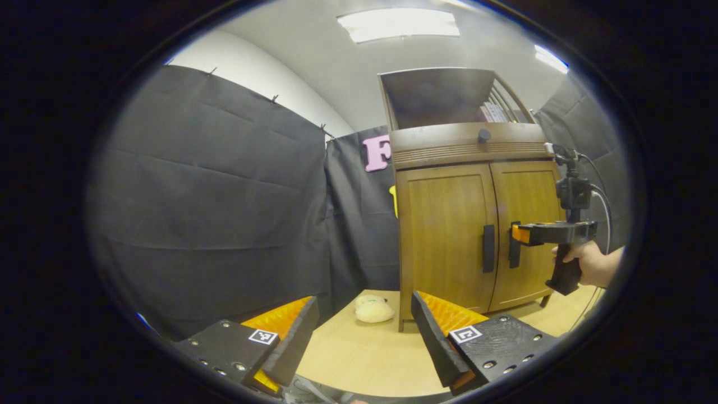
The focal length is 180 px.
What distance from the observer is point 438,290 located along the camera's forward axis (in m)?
0.318

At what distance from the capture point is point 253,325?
0.067 meters

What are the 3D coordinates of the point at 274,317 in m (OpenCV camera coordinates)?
(-0.052, 0.079, 0.082)

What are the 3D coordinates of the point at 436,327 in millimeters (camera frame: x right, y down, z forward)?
(44, 78, 70)

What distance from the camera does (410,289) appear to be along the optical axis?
1.109ft

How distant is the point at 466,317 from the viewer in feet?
0.229

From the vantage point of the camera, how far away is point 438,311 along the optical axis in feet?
0.285

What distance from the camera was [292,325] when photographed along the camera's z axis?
0.078 meters

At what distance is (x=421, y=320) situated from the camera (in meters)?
0.089

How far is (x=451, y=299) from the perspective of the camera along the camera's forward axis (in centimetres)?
30.4

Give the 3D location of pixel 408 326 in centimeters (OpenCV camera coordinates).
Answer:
(12.7, 34.7, 34.1)

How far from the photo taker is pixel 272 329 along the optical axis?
0.227ft
